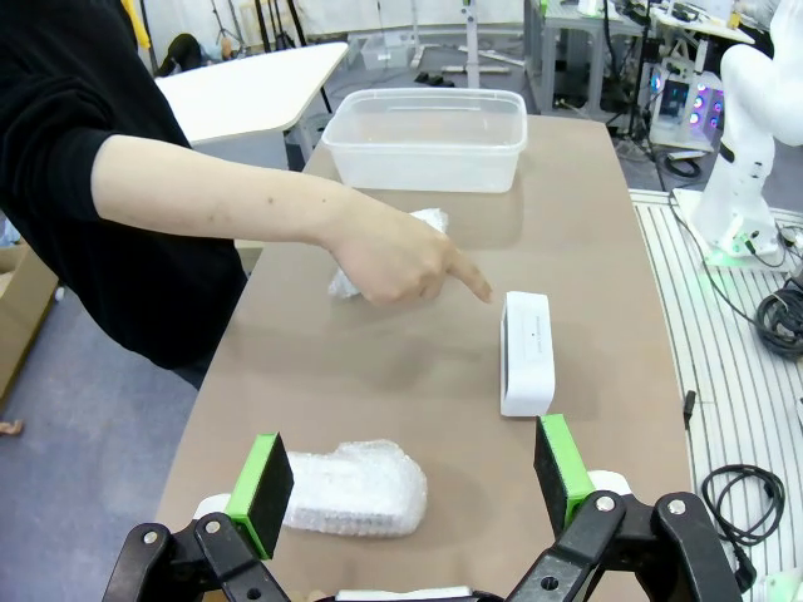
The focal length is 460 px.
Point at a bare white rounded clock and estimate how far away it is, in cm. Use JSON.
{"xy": [527, 353], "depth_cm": 45.6}
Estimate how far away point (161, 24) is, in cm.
356.7
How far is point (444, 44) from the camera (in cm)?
356.3
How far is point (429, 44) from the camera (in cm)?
359.0
